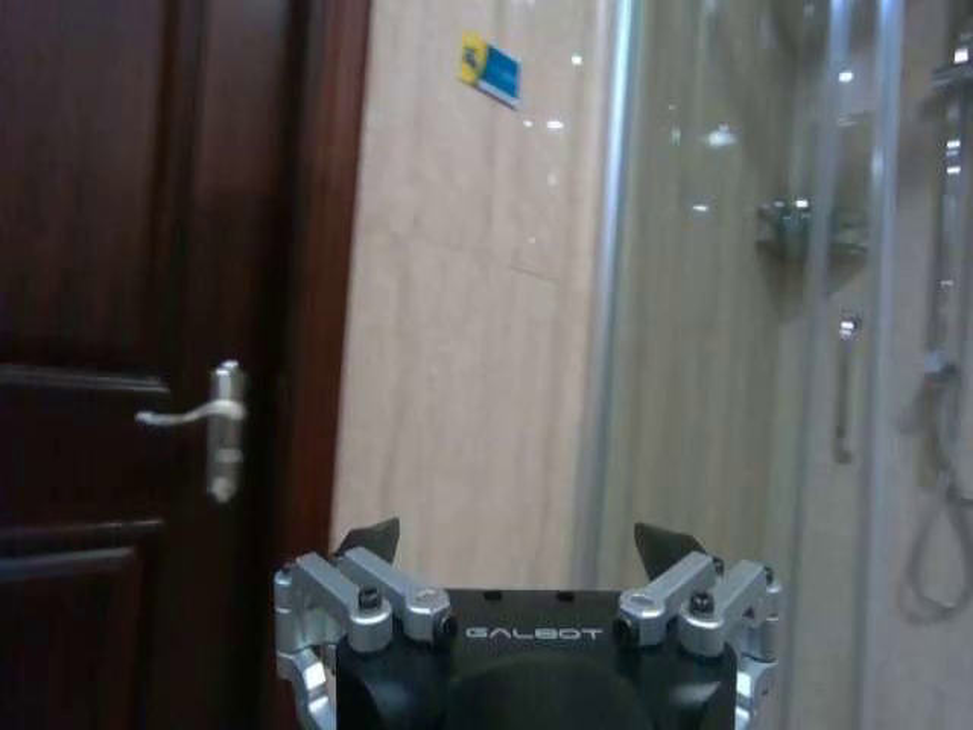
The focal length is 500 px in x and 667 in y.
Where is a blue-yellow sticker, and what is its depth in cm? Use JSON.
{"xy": [488, 69], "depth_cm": 80.5}
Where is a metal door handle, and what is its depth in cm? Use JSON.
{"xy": [224, 409], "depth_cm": 66.7}
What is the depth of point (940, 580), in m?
1.101
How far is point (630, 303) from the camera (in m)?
0.917
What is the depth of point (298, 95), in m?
0.691
